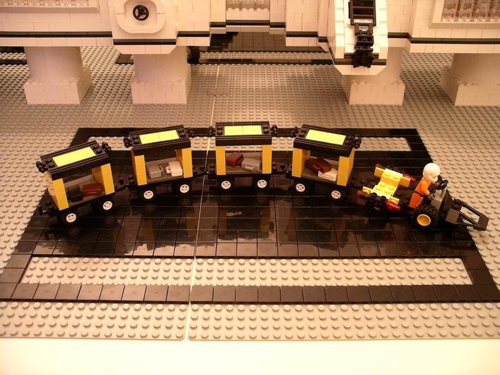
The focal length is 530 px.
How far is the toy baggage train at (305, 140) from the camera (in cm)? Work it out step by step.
Opposite edges: (41, 204), (482, 213)
Actual span: about 37.9 cm
Span in the image = sqrt((482 - 41)^2 + (213 - 204)^2) = 441 px
Depth = focal length * actual span / span in the image = 530 * 37.9 / 441 = 45.5 cm
